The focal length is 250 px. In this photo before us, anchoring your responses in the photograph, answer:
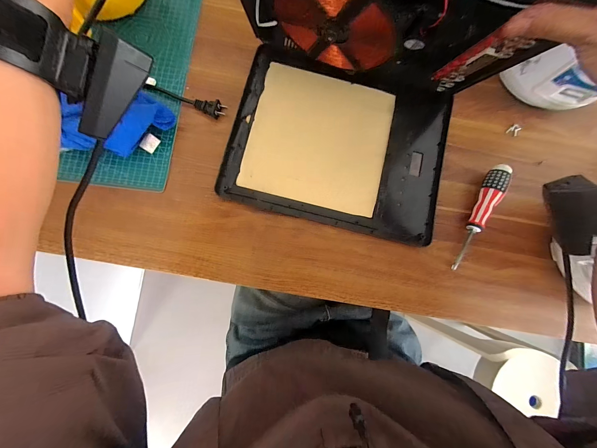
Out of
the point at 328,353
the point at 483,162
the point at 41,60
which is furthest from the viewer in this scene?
the point at 483,162

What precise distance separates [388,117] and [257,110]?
218mm

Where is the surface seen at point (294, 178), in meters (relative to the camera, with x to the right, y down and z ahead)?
(-0.008, -0.073, 0.402)

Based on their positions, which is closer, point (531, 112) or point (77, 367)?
point (77, 367)

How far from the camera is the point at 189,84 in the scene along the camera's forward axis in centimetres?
41.9

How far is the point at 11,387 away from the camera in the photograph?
4.89 inches

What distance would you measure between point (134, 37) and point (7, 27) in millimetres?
380

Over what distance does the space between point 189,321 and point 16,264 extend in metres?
1.08

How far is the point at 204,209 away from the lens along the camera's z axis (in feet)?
1.28

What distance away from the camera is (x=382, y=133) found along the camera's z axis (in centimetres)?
41.4

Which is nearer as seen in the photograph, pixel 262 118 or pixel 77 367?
pixel 77 367

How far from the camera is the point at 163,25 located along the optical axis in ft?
1.40

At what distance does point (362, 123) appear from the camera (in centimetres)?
41.4

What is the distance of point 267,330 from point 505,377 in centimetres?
61.2

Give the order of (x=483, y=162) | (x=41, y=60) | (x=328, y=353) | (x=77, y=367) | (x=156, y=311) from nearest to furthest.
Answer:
1. (x=41, y=60)
2. (x=77, y=367)
3. (x=328, y=353)
4. (x=483, y=162)
5. (x=156, y=311)

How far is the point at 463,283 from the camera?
0.40 m

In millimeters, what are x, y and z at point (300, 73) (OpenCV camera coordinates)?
(3, -258, 432)

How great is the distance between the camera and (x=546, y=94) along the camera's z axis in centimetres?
40.7

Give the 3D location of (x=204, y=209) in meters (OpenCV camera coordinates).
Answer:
(-0.147, -0.022, 0.390)

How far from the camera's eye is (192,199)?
390 millimetres

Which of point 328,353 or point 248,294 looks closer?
point 328,353

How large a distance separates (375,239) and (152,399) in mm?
1163

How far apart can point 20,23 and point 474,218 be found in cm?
50.0
